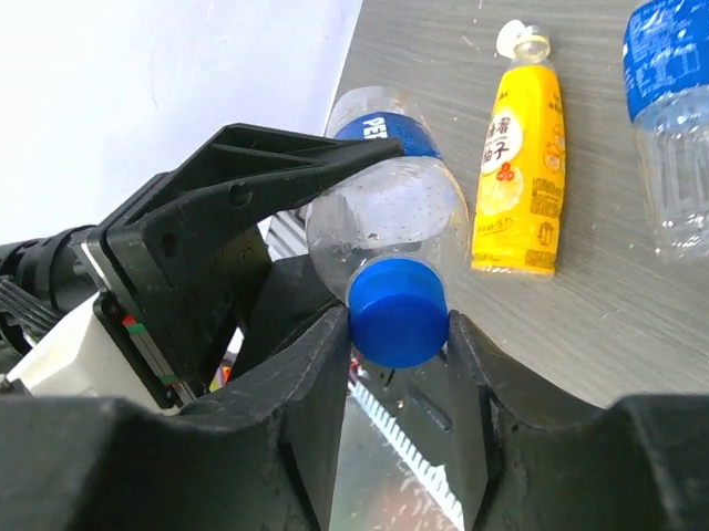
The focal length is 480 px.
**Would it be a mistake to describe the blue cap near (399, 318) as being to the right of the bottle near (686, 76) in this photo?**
Yes

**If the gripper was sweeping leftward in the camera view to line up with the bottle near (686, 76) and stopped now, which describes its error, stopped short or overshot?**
Overshot

